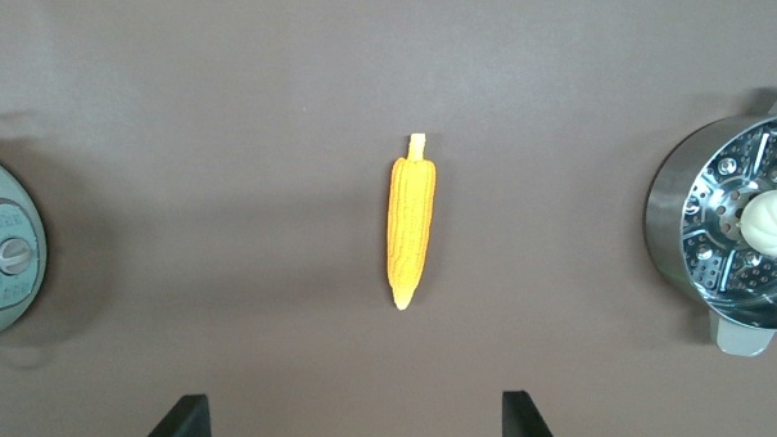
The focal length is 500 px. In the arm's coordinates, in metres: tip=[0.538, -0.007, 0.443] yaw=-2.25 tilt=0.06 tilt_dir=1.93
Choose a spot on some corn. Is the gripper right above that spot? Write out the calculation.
Corn: at (415, 174)
Going straight down, the gripper lands at: (389, 208)
Error right in the image ≈ 0.030 m
Error up in the image ≈ 0.039 m
Image right, in the arm's axes = (cos(yaw), sin(yaw)) = (cos(-2.25), sin(-2.25)) = (-0.628, -0.778)
Image up, in the arm's axes = (-sin(yaw), cos(yaw)) = (0.778, -0.628)
Move = error right · image right + error up · image up = 0.030 · (-0.628, -0.778) + 0.039 · (0.778, -0.628) = (0.012, -0.048) m
Goal = tip + move = (0.538, -0.007) + (0.012, -0.048) = (0.550, -0.055) m
Distance to move = √(0.012² + (-0.048)²) = 0.049 m
Lined up (within 0.02 m)? 0.049 ≥ 0.02, so no
